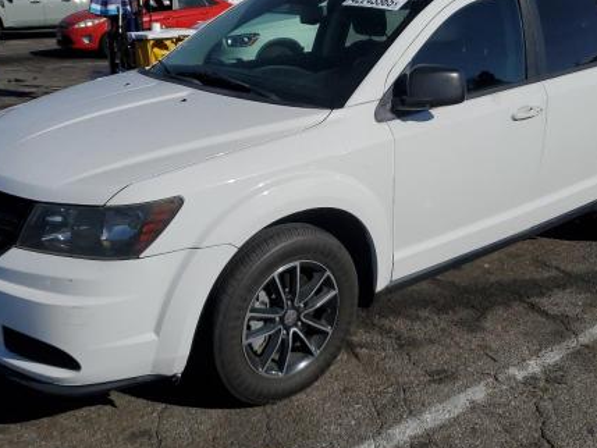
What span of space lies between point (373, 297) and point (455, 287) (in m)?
1.02

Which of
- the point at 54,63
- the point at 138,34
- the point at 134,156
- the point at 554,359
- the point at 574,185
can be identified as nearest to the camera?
the point at 134,156

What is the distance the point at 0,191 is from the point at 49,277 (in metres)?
0.44

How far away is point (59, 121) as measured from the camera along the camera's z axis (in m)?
3.18

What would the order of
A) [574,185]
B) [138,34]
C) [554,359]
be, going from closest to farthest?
[554,359], [574,185], [138,34]

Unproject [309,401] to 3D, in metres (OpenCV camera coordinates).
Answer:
(0.05, 0.75, 3.08)

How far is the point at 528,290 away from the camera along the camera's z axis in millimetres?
4141

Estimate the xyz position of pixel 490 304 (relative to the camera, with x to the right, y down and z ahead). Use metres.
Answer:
(1.06, 0.44, 3.97)

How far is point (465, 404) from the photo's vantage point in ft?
10.00

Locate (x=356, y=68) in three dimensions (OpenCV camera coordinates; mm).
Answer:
(264, -700, 3210)

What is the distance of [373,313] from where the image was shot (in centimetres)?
385

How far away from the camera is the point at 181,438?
2835 millimetres

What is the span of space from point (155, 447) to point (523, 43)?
2.66 meters

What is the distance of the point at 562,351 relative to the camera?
3.47 m

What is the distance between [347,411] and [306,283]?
55 cm

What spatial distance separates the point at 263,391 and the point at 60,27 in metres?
15.2

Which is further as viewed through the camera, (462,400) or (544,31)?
(544,31)

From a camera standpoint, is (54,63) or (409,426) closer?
(409,426)

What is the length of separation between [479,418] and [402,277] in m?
0.72

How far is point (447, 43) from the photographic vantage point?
3395 mm

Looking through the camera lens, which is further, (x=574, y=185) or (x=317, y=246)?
(x=574, y=185)

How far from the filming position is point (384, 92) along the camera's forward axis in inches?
123

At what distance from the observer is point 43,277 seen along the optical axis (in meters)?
2.49
